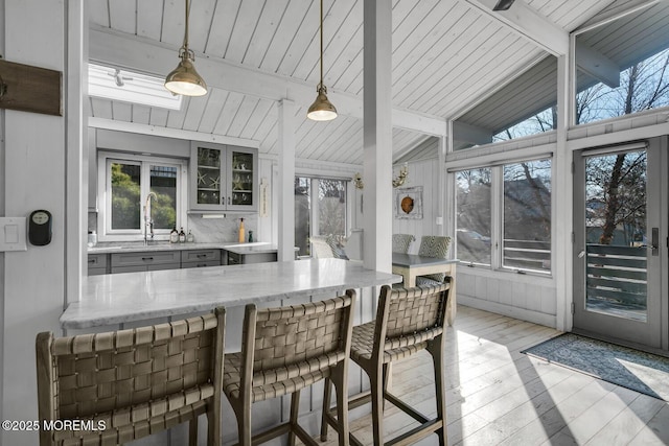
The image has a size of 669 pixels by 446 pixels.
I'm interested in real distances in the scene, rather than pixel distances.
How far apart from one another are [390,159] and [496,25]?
2580mm

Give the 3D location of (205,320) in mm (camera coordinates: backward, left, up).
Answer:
(-967, 377, -284)

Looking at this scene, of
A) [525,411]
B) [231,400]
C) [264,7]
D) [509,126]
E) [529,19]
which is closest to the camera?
[231,400]

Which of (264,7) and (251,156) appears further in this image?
(251,156)

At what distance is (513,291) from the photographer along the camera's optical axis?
4.28m

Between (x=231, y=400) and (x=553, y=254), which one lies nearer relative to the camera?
(x=231, y=400)

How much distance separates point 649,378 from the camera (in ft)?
8.60

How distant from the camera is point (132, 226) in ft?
14.8

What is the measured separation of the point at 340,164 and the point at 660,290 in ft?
15.0

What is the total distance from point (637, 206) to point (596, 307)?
114 centimetres

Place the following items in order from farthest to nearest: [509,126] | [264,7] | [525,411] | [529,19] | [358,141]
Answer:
1. [358,141]
2. [509,126]
3. [529,19]
4. [264,7]
5. [525,411]

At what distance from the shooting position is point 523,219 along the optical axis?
424 centimetres

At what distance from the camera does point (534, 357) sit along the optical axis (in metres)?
3.02

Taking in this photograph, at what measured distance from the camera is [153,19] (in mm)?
2738

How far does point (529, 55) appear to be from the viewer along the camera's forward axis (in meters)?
4.09

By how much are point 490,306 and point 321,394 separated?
3.40 meters

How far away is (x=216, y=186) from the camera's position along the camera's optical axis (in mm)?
4613

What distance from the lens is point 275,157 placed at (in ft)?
17.7

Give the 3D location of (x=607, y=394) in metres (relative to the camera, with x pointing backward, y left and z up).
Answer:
(-2.39, -1.97, -1.24)

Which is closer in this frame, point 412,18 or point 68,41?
point 68,41

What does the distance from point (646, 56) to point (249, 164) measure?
15.4 feet

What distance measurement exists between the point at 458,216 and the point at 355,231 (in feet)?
9.86

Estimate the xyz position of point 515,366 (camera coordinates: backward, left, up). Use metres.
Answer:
(-2.86, -1.57, -1.24)
